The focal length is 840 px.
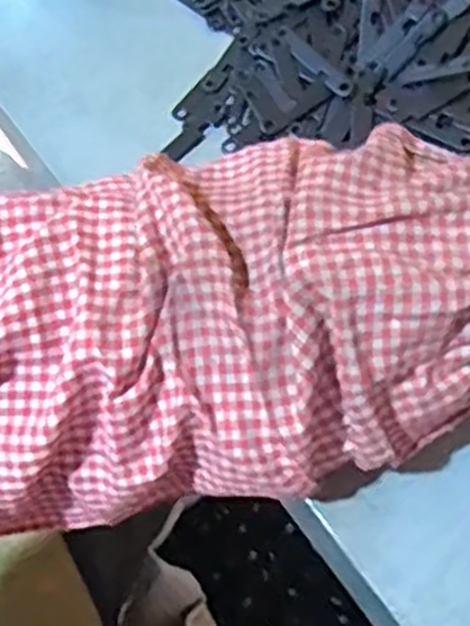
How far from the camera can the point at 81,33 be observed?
0.408 meters

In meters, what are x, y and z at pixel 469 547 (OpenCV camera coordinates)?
(0.076, 0.076, 0.292)

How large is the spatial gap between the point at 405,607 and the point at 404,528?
0.080 ft

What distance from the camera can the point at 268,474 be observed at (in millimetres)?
262

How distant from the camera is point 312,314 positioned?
0.788 feet

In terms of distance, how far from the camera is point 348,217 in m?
0.243

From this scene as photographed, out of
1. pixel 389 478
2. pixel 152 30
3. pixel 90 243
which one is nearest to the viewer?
pixel 90 243

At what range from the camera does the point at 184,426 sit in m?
0.265

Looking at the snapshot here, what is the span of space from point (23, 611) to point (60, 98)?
0.264m

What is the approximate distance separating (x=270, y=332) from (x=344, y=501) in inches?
3.22

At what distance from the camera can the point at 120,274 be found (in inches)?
10.18

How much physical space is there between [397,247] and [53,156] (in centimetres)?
18.9

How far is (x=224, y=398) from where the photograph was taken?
25.9 centimetres

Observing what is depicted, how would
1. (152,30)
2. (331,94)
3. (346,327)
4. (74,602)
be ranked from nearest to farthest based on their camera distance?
1. (346,327)
2. (331,94)
3. (152,30)
4. (74,602)

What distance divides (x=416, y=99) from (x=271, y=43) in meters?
0.071

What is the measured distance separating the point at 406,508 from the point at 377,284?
98 millimetres

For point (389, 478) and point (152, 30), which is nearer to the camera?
point (389, 478)

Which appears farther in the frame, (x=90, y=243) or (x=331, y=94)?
(x=331, y=94)

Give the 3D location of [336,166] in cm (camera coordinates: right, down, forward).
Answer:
(3.0, -4.4, 25.2)

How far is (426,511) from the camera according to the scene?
0.297 m

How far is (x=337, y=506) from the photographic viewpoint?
0.297 m

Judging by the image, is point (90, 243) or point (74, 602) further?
point (74, 602)

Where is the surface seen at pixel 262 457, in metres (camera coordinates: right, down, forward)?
(0.008, 0.043, 0.259)
